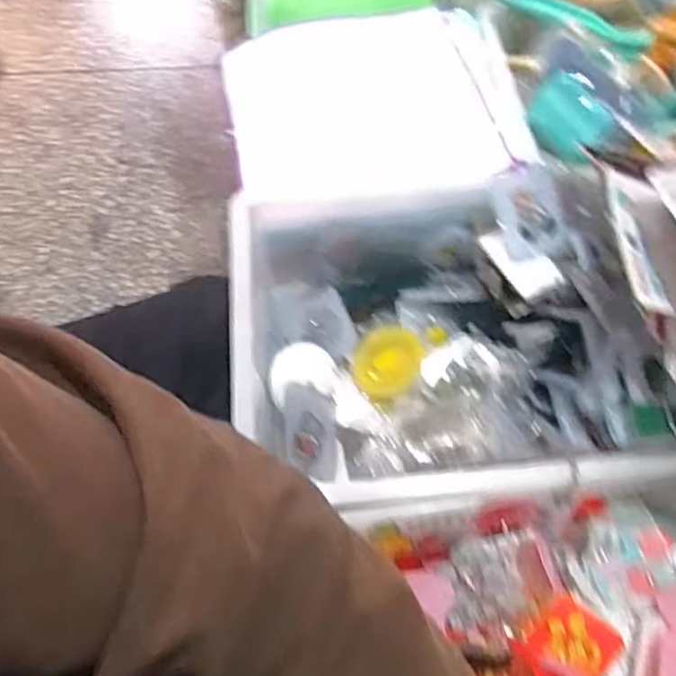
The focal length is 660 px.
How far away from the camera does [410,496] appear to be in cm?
50.8

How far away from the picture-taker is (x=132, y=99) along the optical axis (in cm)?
155.7

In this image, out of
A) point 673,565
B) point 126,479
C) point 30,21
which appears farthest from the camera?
point 30,21

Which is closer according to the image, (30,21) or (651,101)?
(651,101)

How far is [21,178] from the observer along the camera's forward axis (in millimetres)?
1414

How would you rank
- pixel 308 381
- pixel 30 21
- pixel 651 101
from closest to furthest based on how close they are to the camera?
pixel 308 381 < pixel 651 101 < pixel 30 21

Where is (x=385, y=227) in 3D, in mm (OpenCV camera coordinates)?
(48, -111, 687)

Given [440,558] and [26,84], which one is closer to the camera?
[440,558]

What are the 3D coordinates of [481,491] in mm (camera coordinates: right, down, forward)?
(113, 121, 508)

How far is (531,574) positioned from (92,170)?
4.146 feet

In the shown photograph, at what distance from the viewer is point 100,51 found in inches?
64.89

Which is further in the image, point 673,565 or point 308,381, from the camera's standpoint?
point 308,381

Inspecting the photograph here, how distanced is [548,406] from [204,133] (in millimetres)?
1135

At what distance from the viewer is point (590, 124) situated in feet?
2.416

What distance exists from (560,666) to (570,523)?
0.371ft

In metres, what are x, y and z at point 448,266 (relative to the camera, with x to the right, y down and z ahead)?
(0.120, -0.076, 0.728)

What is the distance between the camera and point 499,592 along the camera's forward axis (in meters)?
0.506

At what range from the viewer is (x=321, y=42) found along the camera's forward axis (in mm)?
837

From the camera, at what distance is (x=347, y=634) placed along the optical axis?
228 millimetres

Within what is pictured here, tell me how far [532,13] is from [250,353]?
0.551 metres

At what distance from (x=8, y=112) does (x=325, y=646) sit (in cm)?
160.3

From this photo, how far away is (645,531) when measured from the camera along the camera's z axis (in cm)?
52.9

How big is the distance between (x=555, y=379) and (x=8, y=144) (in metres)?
1.331
